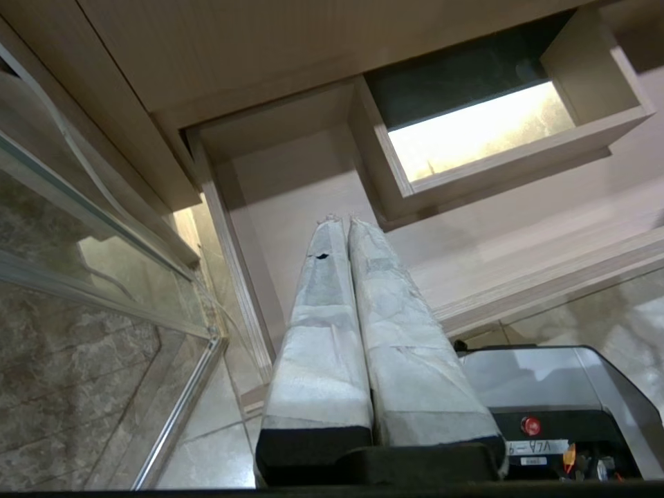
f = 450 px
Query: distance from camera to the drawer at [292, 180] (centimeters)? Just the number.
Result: 73.2
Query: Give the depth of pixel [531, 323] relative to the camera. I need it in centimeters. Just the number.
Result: 96.6
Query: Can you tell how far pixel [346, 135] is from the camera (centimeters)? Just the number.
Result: 75.5
